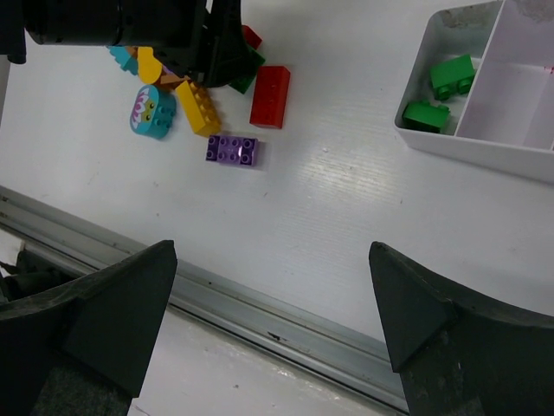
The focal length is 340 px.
(1) quick check: the red brick at column 270, row 95 left or right of the tool tip
Solution: left
(2) Is the purple brick at column 231, row 149 less than 60 cm from where the fingers end?
Solution: yes
(3) How far are the pincers' tips from the yellow brick at column 198, row 107? (Unit: centimeters) Just the number.
Solution: 28.7
(4) Measured only along the gripper's pointing direction, how far away from the fingertips is the grey metal rail? (Unit: centimeters) Just the number.
Solution: 8.3
(5) What's the along-axis gap between the gripper tips and the red brick at column 270, row 95? (Unit: centimeters) Just the number.
Solution: 24.2
